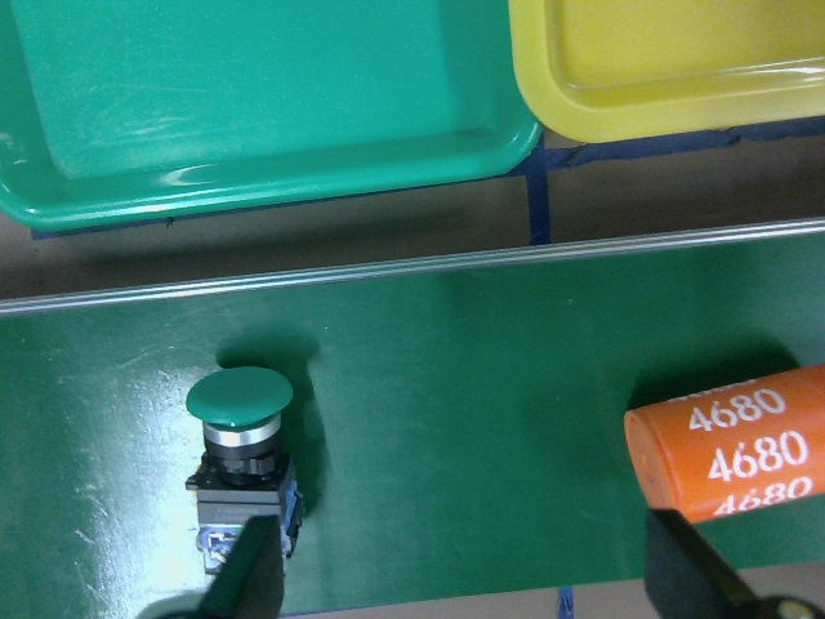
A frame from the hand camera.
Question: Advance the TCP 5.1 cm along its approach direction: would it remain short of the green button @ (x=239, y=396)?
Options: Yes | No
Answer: Yes

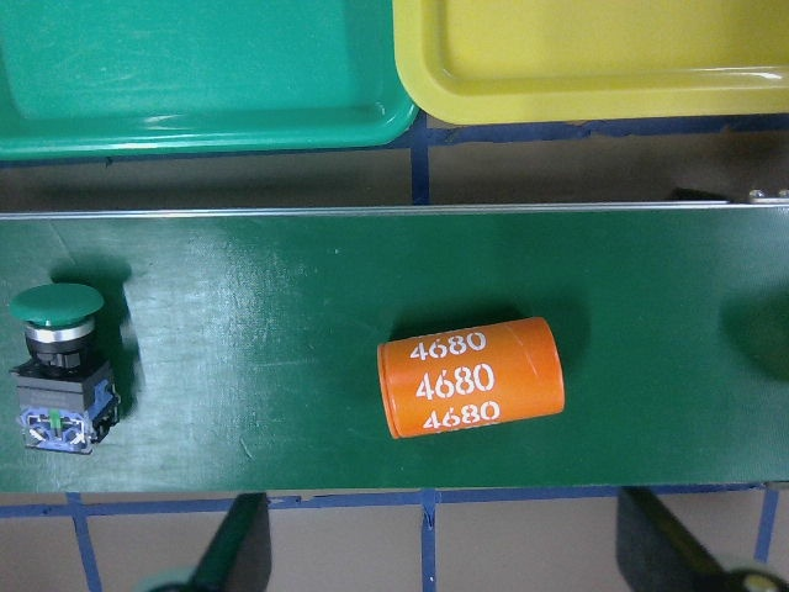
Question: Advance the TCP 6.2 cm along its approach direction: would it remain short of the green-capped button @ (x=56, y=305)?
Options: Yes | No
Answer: Yes

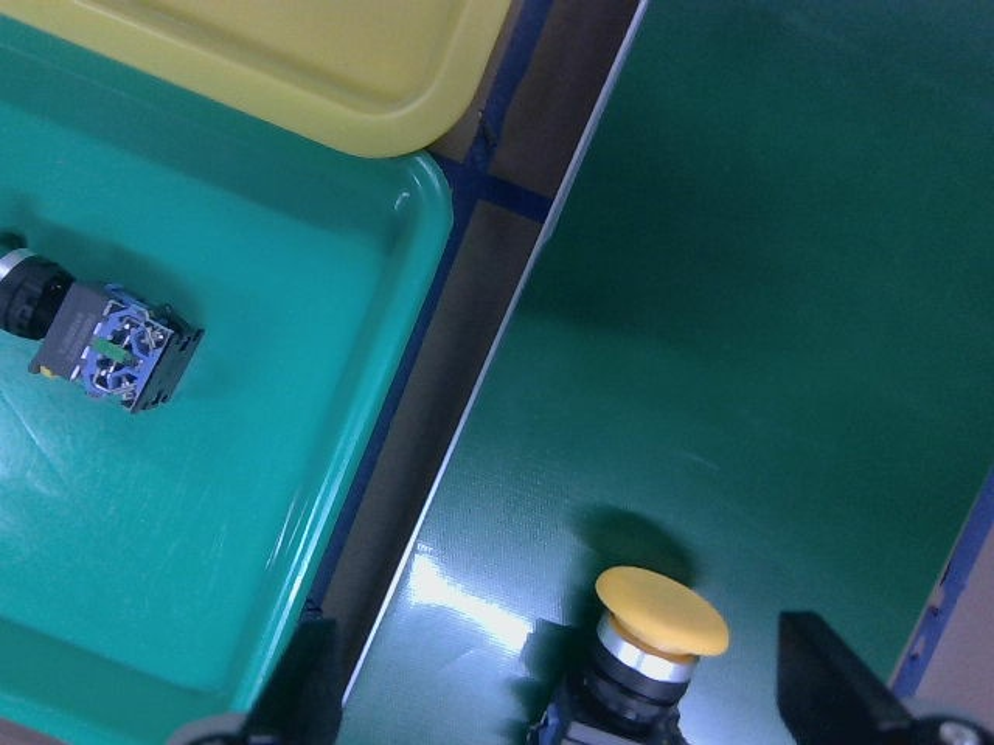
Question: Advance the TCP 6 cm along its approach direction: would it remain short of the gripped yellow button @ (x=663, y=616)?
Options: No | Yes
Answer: No

